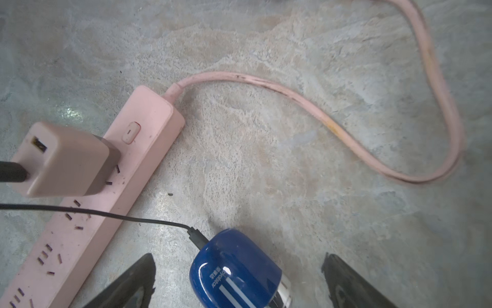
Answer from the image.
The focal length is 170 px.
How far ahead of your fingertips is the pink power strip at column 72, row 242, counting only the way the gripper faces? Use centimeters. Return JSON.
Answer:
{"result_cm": 3.9}
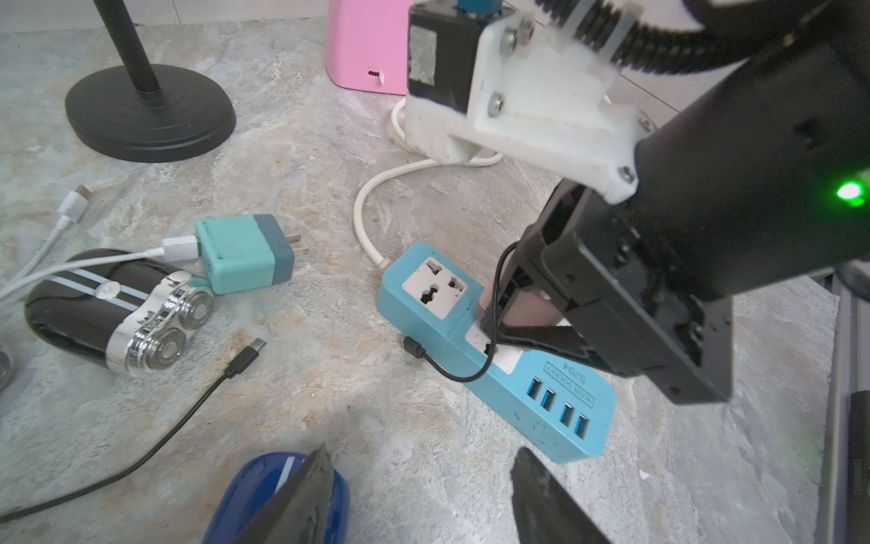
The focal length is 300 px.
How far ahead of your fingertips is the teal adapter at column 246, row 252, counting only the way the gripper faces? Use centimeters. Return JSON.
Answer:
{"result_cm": 11.1}
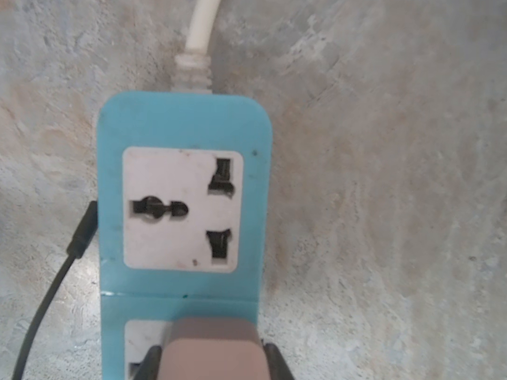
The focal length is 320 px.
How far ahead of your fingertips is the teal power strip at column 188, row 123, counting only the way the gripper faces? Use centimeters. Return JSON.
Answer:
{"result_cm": 1.8}
